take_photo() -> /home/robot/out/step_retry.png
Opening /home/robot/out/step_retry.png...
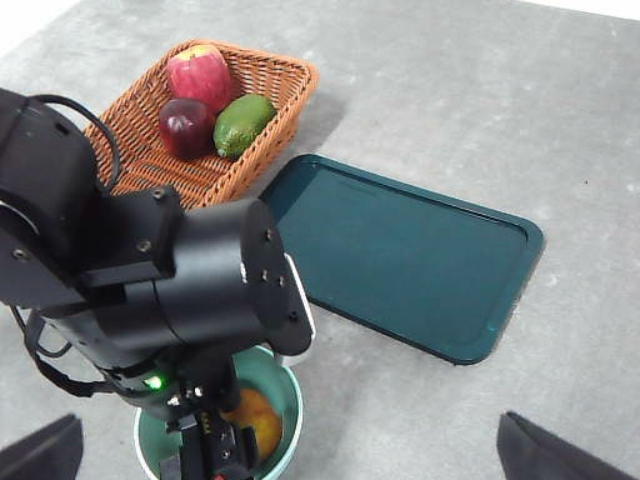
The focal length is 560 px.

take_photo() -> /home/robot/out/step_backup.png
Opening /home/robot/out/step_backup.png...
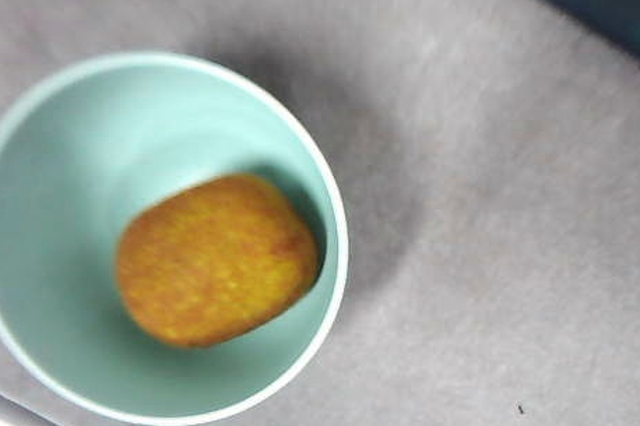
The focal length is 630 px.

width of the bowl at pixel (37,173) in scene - 123 mm
